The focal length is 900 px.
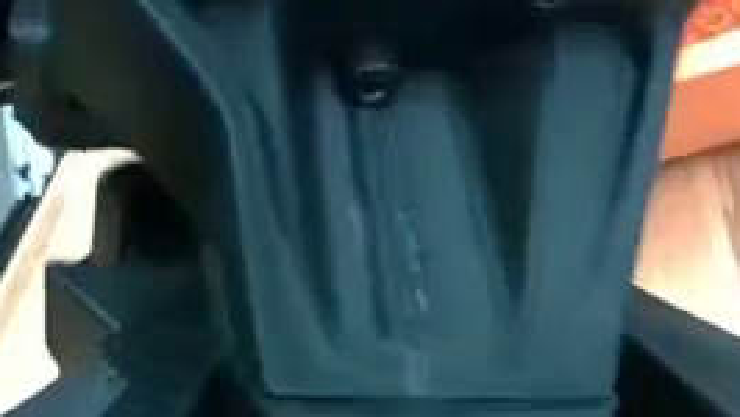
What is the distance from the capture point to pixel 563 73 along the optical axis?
0.266 ft

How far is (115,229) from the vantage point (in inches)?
5.10

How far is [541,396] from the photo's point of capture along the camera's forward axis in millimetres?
73

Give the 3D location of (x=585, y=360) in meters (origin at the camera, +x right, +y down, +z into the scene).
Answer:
(0.017, 0.012, 0.074)

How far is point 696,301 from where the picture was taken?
1.060ft

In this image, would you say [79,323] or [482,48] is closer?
[482,48]

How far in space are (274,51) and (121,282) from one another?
5.3cm

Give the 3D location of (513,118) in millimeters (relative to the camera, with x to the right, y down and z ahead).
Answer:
(12, -8, 81)

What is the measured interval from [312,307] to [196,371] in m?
0.012

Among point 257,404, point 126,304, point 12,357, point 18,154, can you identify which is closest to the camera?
point 257,404

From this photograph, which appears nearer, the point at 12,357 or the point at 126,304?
the point at 126,304

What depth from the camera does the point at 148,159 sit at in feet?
0.274

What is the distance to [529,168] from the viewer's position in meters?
0.078

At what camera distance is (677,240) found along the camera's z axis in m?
0.343

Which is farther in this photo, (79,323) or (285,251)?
(79,323)

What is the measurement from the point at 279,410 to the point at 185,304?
0.082 ft

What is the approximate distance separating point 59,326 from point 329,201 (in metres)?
0.064

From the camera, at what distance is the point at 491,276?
76 millimetres

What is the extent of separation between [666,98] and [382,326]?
0.034m

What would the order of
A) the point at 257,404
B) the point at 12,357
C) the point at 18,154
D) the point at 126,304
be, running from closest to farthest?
the point at 257,404, the point at 126,304, the point at 12,357, the point at 18,154

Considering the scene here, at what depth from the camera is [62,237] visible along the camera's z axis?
490 mm

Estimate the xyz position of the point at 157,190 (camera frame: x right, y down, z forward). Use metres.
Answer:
(-0.030, -0.003, 0.129)
